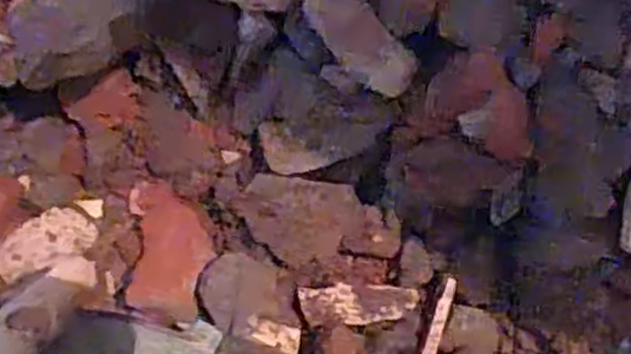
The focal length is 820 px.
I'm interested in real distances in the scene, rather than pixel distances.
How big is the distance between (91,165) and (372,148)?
20.8 centimetres

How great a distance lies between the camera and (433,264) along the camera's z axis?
1.633 feet

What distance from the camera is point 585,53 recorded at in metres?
0.440

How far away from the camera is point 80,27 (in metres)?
0.465

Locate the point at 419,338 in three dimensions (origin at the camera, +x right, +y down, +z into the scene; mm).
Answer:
(63, 98, 491)

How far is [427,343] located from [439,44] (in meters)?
0.177

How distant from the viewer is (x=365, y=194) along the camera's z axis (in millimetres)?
492

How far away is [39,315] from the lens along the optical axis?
32.0 cm

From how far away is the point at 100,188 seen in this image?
58.0cm

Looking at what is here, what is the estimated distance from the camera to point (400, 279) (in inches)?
19.66

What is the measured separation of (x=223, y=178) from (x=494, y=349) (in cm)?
20.5

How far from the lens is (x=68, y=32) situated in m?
0.463

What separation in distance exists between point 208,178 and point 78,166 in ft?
0.306

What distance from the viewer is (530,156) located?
1.475 ft

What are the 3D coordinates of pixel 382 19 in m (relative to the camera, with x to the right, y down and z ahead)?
(0.038, -0.088, 0.463)

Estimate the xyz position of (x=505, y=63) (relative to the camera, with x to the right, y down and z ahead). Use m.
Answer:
(0.104, -0.062, 0.444)
